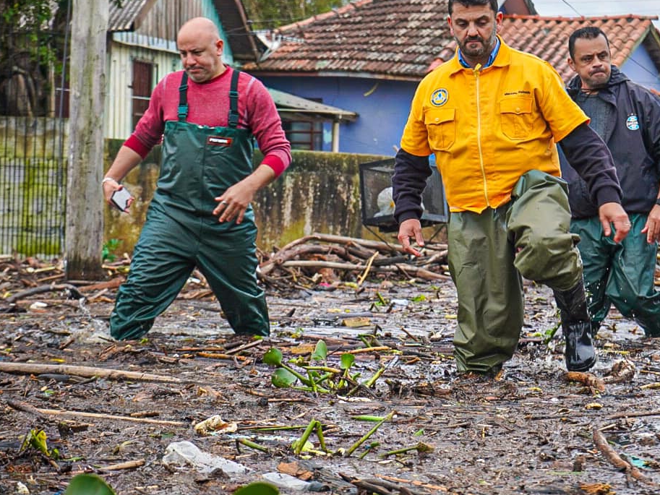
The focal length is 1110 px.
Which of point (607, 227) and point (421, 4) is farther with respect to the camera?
point (421, 4)

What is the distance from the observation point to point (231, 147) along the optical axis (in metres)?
6.97

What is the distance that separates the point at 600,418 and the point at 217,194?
3.09 m

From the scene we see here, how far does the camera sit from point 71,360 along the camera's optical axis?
6.57 m

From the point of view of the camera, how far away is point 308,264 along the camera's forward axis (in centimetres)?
1250

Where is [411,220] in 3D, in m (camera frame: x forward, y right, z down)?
(6.14, 0.45, -0.15)

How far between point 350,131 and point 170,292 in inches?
904

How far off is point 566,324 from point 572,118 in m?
1.11

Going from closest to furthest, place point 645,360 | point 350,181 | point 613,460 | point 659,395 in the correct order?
1. point 613,460
2. point 659,395
3. point 645,360
4. point 350,181

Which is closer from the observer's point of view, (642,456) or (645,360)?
(642,456)

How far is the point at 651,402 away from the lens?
16.9 feet

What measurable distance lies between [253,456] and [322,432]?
0.31 m

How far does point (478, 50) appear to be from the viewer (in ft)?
18.2

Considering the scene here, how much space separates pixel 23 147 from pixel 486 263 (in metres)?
10.6

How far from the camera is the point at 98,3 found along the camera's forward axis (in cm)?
1110

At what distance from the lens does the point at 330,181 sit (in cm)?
1578

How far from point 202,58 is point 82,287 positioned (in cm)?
481

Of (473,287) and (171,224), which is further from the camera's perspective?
(171,224)

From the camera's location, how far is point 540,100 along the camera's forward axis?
5577mm

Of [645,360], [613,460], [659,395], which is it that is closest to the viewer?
[613,460]

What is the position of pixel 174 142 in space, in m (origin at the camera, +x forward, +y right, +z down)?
(6.96, -0.96, -0.65)

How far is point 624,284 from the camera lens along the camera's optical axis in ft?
23.1

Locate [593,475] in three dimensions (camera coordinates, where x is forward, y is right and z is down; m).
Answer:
(3.81, 0.91, 0.79)
